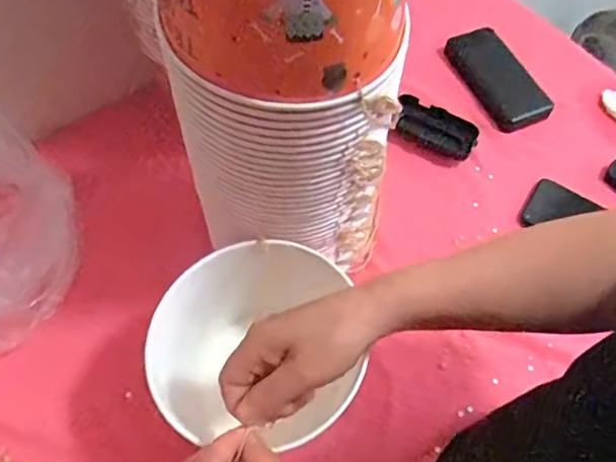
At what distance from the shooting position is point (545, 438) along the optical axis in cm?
43.7

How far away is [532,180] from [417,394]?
0.297 metres

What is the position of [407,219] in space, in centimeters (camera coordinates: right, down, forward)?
(11.1, -1.3, 62.0)

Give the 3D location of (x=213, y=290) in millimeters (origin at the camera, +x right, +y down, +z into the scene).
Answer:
(-76, 48, 462)

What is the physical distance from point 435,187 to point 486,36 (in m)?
0.242

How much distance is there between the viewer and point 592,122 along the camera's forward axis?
2.287ft

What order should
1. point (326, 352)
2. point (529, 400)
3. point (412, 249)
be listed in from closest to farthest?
point (326, 352)
point (529, 400)
point (412, 249)

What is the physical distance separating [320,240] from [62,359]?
0.274m

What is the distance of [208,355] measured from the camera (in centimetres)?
47.8

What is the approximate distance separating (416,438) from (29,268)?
389 mm

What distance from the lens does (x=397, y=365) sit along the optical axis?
0.549 m

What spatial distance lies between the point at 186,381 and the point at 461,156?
1.319ft

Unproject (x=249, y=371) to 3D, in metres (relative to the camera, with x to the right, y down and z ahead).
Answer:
(-0.037, 0.091, 0.369)

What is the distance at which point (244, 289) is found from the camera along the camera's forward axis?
47.0 cm

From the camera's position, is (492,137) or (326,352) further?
(492,137)

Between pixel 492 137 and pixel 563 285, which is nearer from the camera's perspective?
pixel 563 285

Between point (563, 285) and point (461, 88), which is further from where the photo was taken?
point (461, 88)

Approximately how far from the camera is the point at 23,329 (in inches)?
21.25

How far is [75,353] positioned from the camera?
1.816ft

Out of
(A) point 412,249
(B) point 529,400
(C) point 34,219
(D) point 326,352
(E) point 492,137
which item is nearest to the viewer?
(D) point 326,352

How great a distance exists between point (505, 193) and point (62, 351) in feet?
1.643

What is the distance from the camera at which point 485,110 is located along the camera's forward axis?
69.6 centimetres

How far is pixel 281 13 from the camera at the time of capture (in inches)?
11.23
